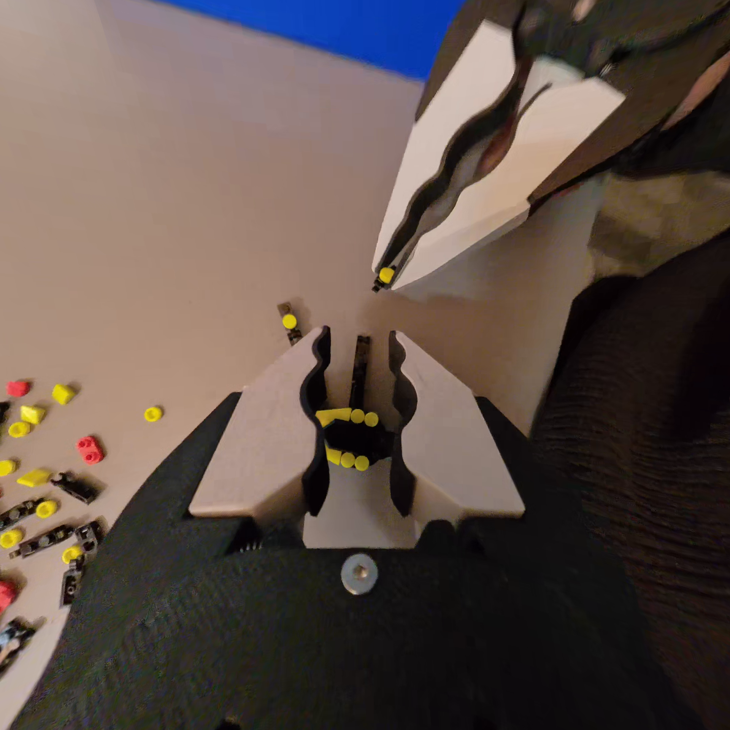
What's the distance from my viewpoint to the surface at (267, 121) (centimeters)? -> 21.2 cm.
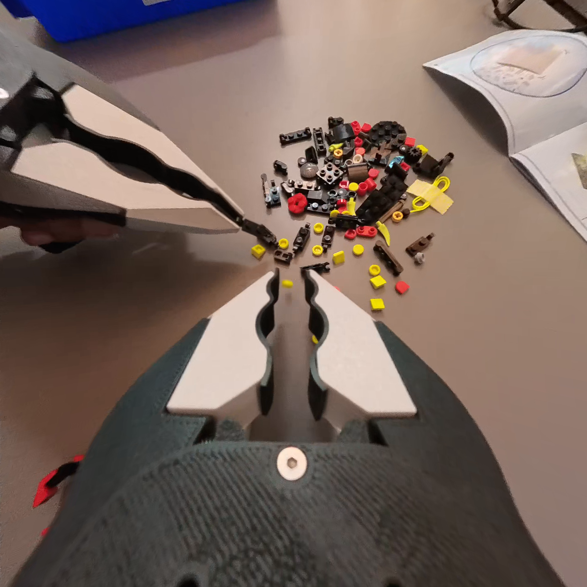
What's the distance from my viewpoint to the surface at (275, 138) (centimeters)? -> 22.8 cm.
